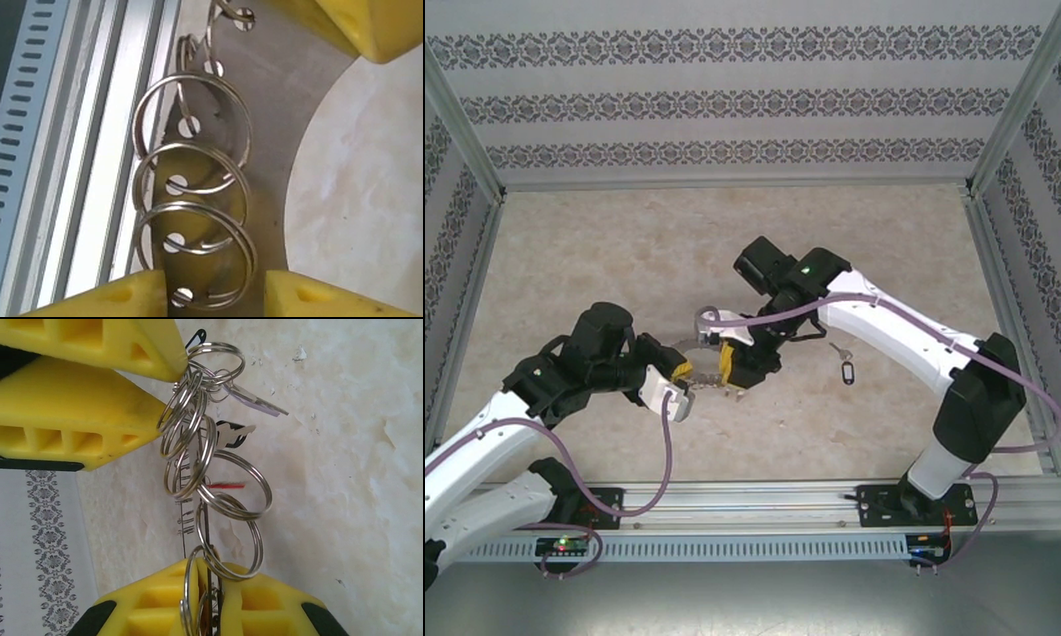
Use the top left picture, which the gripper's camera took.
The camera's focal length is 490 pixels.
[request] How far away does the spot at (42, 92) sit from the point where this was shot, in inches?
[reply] 13.7
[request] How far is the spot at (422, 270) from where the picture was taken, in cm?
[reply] 25.6
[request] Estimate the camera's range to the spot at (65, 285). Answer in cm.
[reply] 32.1
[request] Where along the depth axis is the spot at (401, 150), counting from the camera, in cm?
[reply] 26.7
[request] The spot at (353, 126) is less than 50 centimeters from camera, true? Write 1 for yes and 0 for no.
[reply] 1
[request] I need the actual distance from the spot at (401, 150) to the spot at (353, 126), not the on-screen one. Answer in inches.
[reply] 1.1
